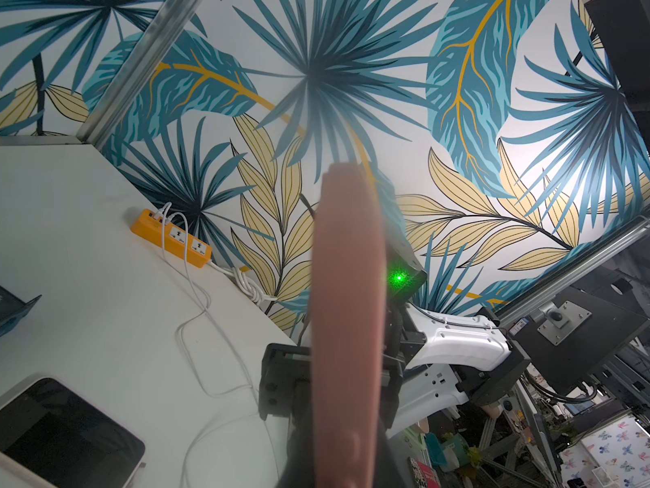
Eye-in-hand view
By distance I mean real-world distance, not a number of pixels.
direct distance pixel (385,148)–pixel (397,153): 3 centimeters
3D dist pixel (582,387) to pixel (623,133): 53 centimeters
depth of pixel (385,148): 62 centimeters
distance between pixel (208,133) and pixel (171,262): 29 centimeters
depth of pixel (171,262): 60 centimeters
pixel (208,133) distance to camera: 65 centimeters
